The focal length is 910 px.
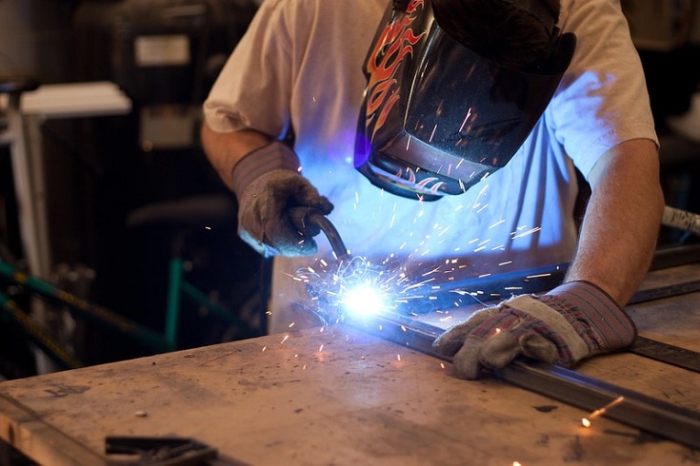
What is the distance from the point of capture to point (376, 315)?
1.51 m

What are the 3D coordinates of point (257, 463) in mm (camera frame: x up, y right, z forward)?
(-253, -101, 1000)

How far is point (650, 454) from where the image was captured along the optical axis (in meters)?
1.04

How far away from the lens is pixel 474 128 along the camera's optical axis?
4.21ft

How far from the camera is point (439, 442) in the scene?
105 cm

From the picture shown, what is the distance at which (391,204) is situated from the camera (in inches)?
74.4

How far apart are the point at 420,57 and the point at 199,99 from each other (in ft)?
9.45

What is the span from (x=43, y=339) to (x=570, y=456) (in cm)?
250

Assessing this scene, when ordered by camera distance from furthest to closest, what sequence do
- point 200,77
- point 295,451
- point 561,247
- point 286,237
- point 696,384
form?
1. point 200,77
2. point 561,247
3. point 286,237
4. point 696,384
5. point 295,451

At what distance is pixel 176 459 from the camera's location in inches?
38.4

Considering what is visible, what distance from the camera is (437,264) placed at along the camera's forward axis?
1885 millimetres

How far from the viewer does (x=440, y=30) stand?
1257 millimetres

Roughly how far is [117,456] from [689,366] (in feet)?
2.64

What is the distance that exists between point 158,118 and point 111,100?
429mm

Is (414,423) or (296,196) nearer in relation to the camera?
(414,423)

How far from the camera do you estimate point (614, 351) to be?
138 cm

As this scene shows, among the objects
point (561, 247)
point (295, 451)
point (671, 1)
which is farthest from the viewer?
point (671, 1)

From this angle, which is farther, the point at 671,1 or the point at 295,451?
the point at 671,1

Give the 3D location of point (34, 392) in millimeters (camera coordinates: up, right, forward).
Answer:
(-211, -416, 1206)

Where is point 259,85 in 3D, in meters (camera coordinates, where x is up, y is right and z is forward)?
(0.31, -0.19, 1.89)

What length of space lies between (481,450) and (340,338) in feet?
1.49

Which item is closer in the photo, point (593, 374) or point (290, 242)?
point (593, 374)

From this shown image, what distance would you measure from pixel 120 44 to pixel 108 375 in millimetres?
2977
